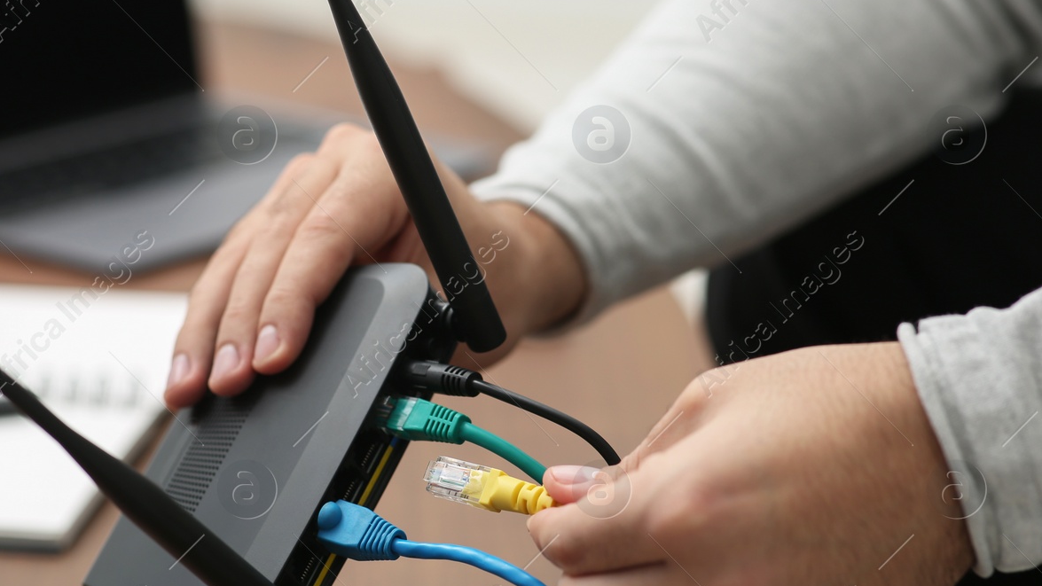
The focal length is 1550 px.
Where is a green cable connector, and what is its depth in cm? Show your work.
Location: (450, 430)
Opposite edges: (382, 407), (545, 468)
Span in the image = √((545 − 382)² + (468 − 407)²) = 174 px
Actual span ≈ 5.4 cm
Depth = focal length × actual span ÷ span in the image = 1550 × 5.4 ÷ 174 = 48.1 cm
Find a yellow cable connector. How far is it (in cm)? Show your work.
Location: (483, 487)
Opposite edges: (425, 472), (552, 503)
Span in the image = √((552 − 425)² + (503 − 472)²) = 131 px
Actual span ≈ 3.9 cm
Depth = focal length × actual span ÷ span in the image = 1550 × 3.9 ÷ 131 = 46.1 cm
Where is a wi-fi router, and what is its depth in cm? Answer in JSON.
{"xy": [285, 431], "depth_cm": 50.0}
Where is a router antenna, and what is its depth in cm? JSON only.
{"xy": [401, 144], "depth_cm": 52.5}
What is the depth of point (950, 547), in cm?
43.8
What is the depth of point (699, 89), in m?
0.679
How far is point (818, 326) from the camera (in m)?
0.760
